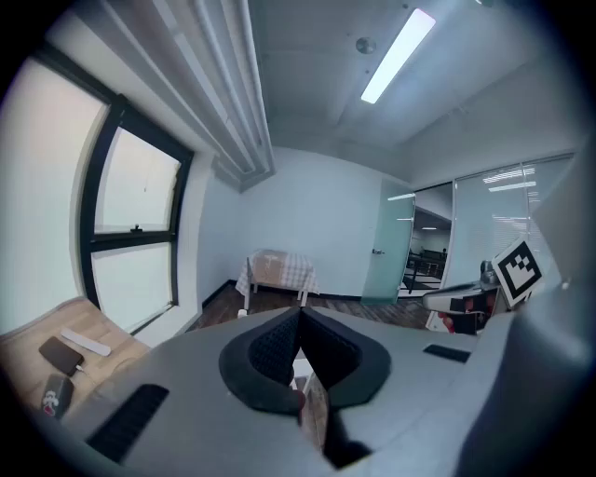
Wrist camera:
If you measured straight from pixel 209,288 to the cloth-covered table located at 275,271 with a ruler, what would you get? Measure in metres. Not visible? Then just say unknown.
Approximately 0.90m.

